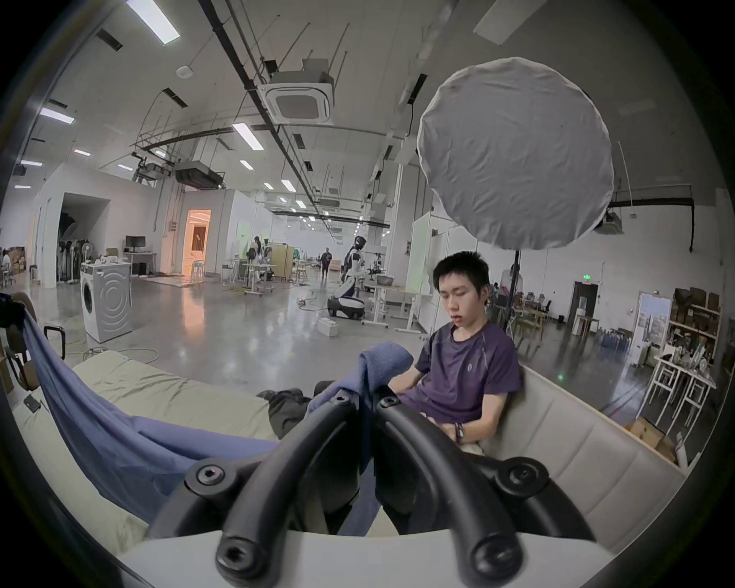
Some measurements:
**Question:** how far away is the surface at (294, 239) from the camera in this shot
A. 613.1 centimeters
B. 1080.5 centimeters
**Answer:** A

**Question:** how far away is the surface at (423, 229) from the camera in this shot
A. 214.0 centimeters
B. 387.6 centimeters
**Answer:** B

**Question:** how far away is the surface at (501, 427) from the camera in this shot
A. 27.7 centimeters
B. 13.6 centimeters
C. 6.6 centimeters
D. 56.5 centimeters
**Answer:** D

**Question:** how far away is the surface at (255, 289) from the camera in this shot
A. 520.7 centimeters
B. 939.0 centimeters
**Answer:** A

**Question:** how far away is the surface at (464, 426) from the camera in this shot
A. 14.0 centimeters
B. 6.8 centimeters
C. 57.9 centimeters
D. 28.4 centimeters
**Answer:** C

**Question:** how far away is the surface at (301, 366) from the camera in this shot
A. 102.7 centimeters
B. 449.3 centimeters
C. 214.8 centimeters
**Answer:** C

